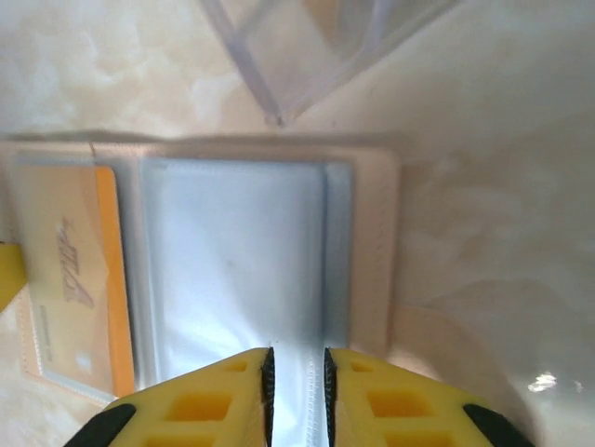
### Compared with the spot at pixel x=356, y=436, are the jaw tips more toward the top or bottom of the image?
Top

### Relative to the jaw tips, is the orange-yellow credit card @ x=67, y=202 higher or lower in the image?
Higher

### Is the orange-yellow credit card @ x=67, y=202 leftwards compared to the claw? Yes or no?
Yes

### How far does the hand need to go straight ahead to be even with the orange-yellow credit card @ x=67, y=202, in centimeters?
6.3 cm

